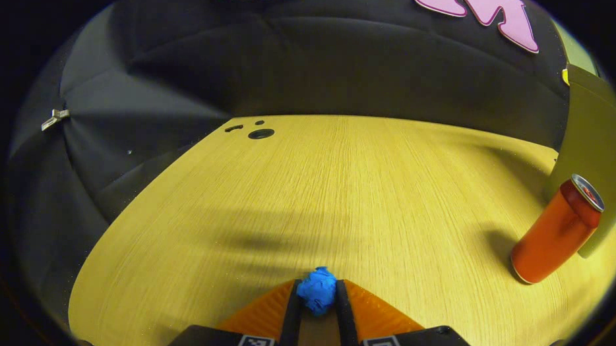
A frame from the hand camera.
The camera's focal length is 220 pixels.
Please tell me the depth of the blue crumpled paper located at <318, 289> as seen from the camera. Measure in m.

~0.111 meters.

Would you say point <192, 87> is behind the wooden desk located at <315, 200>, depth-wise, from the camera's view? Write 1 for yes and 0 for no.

1

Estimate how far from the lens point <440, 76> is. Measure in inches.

~13.3 inches.

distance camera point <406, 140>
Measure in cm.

~35.7 centimeters.

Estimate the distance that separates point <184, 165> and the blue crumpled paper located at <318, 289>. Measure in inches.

~12.6 inches.

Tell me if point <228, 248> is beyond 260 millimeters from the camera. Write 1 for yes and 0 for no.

0

